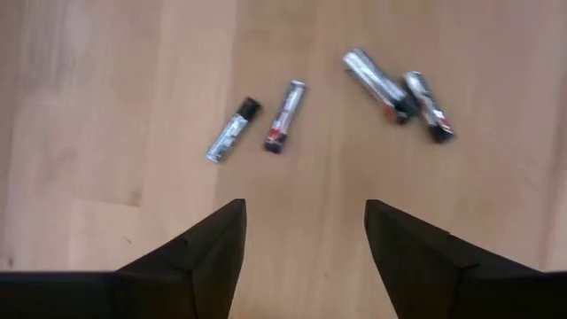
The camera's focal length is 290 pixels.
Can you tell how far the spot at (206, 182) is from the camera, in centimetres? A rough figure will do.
around 17 centimetres
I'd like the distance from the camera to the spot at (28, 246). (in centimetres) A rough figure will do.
around 18 centimetres
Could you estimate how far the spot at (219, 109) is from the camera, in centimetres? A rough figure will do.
around 17 centimetres
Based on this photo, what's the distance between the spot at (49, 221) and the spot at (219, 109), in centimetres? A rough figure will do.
around 13 centimetres
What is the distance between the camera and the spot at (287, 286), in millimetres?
around 170 millimetres
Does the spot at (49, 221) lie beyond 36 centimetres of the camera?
no
